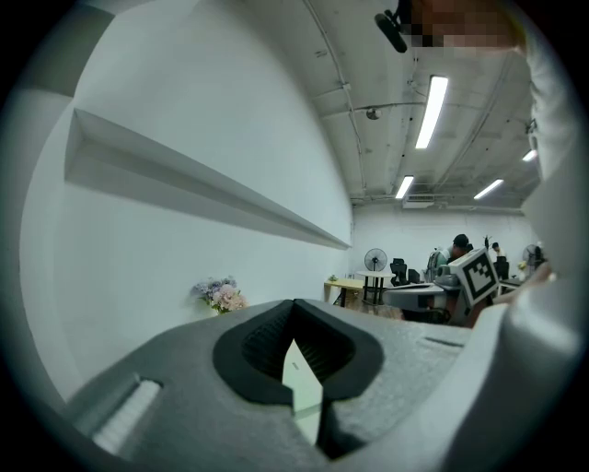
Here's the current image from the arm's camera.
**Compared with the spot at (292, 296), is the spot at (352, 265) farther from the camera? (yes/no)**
yes

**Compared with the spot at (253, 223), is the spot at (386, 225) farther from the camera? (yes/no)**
yes

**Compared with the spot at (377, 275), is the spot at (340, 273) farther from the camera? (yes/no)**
yes

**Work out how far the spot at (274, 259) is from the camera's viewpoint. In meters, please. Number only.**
1.03

